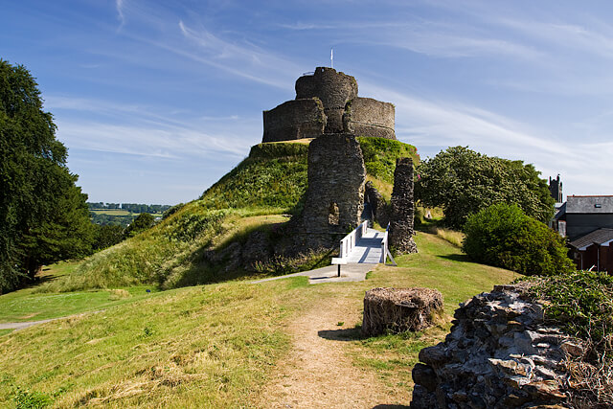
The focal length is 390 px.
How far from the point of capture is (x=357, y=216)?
19.6m

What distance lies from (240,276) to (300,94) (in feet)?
90.9

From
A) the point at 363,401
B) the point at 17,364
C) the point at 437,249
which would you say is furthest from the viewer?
the point at 437,249

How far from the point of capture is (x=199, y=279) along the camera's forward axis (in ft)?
68.1

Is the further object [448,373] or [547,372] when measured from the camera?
[448,373]

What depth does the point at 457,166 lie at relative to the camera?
30531mm

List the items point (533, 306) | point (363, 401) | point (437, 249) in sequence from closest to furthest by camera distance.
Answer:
point (533, 306) → point (363, 401) → point (437, 249)

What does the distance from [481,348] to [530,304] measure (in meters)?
0.70

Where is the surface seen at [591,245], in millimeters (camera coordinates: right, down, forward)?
(21969, 3175, 30453)

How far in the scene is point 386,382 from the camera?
5.60m

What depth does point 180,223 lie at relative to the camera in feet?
98.3

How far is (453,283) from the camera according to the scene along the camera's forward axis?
1247 cm

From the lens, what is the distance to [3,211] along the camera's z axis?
66.1 feet

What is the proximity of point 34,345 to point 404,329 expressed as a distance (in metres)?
9.74

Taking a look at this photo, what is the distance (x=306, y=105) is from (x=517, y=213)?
2515cm

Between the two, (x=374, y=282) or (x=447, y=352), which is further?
(x=374, y=282)

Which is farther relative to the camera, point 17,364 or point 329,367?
point 17,364

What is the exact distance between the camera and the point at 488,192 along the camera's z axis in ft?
90.6

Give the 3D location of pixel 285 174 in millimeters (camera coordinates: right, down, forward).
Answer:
(-1830, -2638, 35094)

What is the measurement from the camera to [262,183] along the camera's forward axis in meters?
34.3

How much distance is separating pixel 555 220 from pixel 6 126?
143ft

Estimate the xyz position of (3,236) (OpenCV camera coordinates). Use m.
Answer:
(-15.93, 1.66, 20.75)

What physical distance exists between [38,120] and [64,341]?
16929 millimetres
